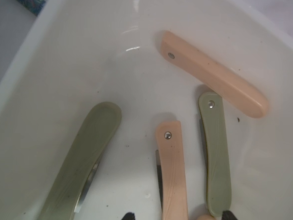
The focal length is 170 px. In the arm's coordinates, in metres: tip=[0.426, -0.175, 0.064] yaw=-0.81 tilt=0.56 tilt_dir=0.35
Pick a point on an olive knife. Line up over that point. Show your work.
Olive knife: pixel (215, 154)
Spot straight below the gripper: (160, 195)
Error right in the picture ≈ 0.046 m
Error up in the picture ≈ 0.028 m
Picture right, in the arm's axes = (cos(yaw), sin(yaw)) = (cos(-0.81), sin(-0.81)) = (0.689, -0.724)
Picture up, in the arm's axes = (-sin(yaw), cos(yaw)) = (0.724, 0.689)
Move = error right * picture right + error up * picture up = 0.046 * (0.689, -0.724) + 0.028 * (0.724, 0.689) = (0.052, -0.014) m
Goal = tip + move = (0.426, -0.175) + (0.052, -0.014) = (0.478, -0.189) m
Length of the move = sqrt(0.052^2 + (-0.014)^2) = 0.054 m
Lined up to begin with (within 0.02 m)? 0.054 >= 0.02, so no
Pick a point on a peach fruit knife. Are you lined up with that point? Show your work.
Peach fruit knife: pixel (172, 188)
Spot straight below the gripper: (160, 195)
Error right in the picture ≈ 0.008 m
Error up in the picture ≈ 0.004 m
Picture right, in the arm's axes = (cos(yaw), sin(yaw)) = (cos(-0.81), sin(-0.81)) = (0.689, -0.724)
Picture up, in the arm's axes = (-sin(yaw), cos(yaw)) = (0.724, 0.689)
Move = error right * picture right + error up * picture up = 0.008 * (0.689, -0.724) + 0.004 * (0.724, 0.689) = (0.008, -0.003) m
Goal = tip + move = (0.426, -0.175) + (0.008, -0.003) = (0.434, -0.178) m
Length of the move = sqrt(0.008^2 + (-0.003)^2) = 0.009 m
Lined up (within 0.02 m)? 0.009 < 0.02, so yes
